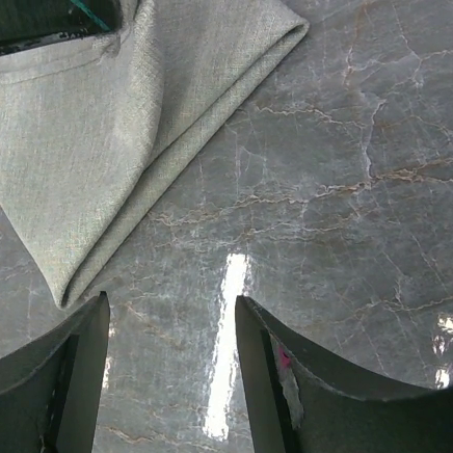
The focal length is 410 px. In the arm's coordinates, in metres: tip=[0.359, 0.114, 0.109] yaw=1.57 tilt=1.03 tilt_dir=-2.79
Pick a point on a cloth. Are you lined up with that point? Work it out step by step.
Cloth: at (78, 130)
Spot straight below the gripper: (256, 296)
Offset right in the image: about -0.131 m
Offset up in the image: about 0.119 m
Image right, in the arm's axes = (cos(yaw), sin(yaw)) = (cos(1.57), sin(1.57)) = (0.001, 1.000)
Image up, in the arm's axes = (-sin(yaw), cos(yaw)) = (-1.000, 0.001)
Move = offset right * image right + offset up * image up = -0.131 * (0.001, 1.000) + 0.119 * (-1.000, 0.001) = (-0.119, -0.131) m
Target = tip + move = (0.359, 0.114) + (-0.119, -0.131) = (0.240, -0.017) m
Length of the move = sqrt((-0.119)^2 + (-0.131)^2) = 0.177 m
Lined up (within 0.02 m)? 0.177 >= 0.02, so no
